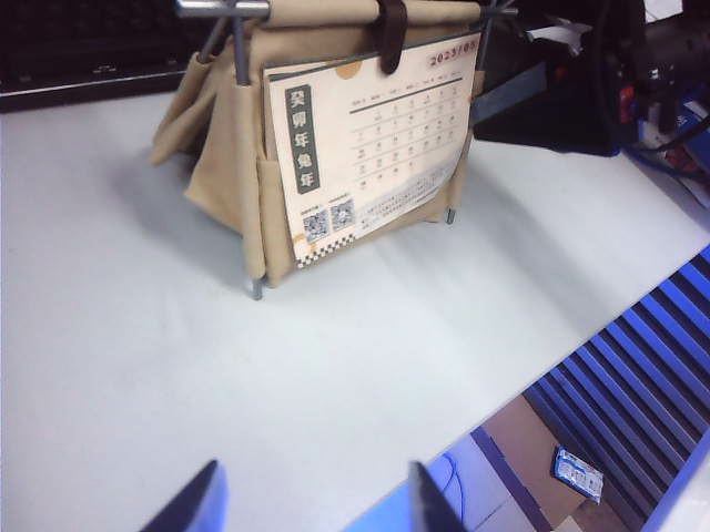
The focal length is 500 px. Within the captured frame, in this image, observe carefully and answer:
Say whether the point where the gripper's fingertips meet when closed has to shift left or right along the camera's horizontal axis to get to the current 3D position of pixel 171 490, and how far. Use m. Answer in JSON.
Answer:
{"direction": "left", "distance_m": 0.078}

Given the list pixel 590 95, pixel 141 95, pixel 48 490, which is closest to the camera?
pixel 48 490

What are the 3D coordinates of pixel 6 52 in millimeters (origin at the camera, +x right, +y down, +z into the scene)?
(-220, -132, 308)

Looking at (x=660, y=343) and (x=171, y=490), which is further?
(x=660, y=343)

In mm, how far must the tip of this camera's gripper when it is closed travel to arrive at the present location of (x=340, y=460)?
182

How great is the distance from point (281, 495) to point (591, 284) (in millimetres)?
319

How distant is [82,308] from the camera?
26.5cm

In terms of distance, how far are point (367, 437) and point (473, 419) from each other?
0.072 metres

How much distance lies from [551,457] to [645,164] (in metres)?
0.856

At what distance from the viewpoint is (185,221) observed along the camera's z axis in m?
0.323

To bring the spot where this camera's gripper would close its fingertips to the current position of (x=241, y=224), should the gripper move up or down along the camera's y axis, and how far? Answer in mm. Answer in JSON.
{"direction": "up", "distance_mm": 62}

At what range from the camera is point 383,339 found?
12.66 inches

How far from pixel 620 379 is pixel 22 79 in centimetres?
122.1

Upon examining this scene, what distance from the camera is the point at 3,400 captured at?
226 mm

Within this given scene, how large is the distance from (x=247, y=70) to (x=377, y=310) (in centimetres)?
17.3

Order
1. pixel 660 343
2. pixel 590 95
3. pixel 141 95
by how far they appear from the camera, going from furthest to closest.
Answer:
pixel 660 343 → pixel 141 95 → pixel 590 95

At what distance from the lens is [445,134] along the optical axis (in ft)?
1.081

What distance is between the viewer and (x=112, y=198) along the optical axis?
31.3cm

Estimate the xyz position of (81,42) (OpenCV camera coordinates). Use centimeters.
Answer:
(-18.8, -15.0, 33.6)

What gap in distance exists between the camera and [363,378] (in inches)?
11.78

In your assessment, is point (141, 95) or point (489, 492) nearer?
point (141, 95)

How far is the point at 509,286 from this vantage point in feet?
1.303

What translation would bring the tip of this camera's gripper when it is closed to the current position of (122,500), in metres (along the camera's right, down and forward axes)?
(-0.096, 0.064, 0.125)

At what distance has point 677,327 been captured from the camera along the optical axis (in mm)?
1021

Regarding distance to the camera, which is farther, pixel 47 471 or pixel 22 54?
pixel 22 54

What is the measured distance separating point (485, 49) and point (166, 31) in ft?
0.752

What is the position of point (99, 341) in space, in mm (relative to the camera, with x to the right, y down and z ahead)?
(-135, 38, 258)
